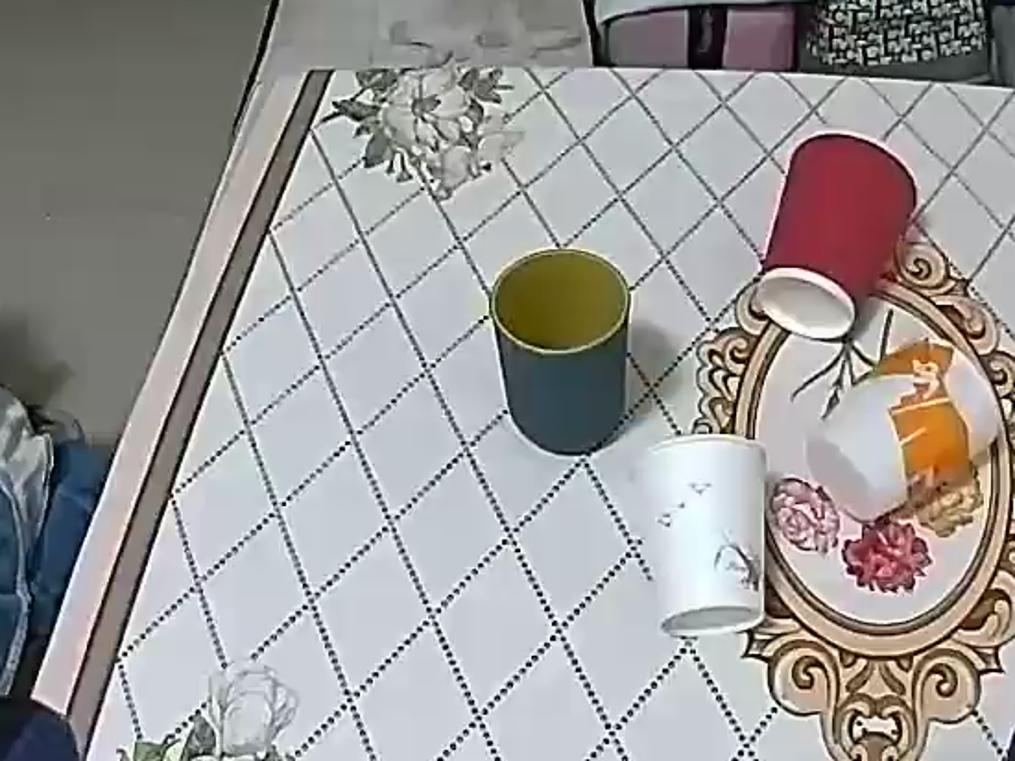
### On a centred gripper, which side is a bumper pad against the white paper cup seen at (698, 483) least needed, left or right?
Left.

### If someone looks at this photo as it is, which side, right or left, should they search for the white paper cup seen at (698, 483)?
Right.

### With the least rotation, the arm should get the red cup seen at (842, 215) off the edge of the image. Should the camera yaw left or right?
Left.

